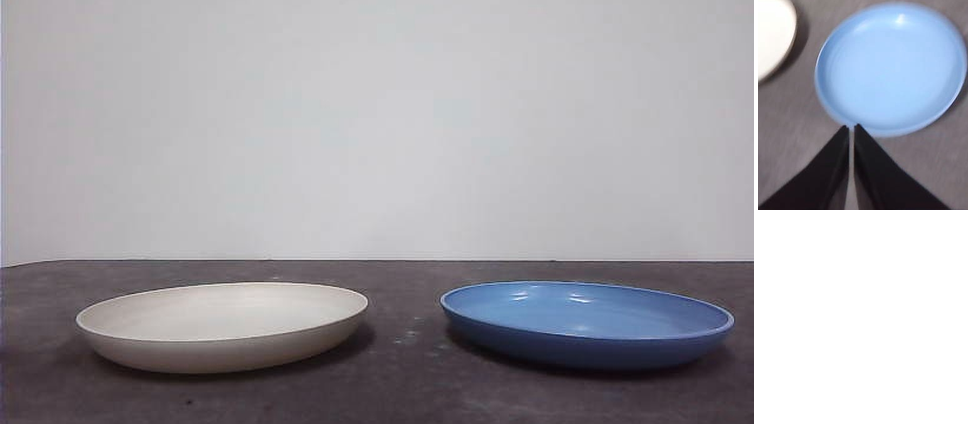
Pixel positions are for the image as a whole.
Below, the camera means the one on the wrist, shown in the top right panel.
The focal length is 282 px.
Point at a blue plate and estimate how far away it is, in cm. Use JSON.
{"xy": [892, 67], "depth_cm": 39.3}
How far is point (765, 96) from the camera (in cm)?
43.4
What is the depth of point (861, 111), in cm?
37.3
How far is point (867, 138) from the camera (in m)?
0.106
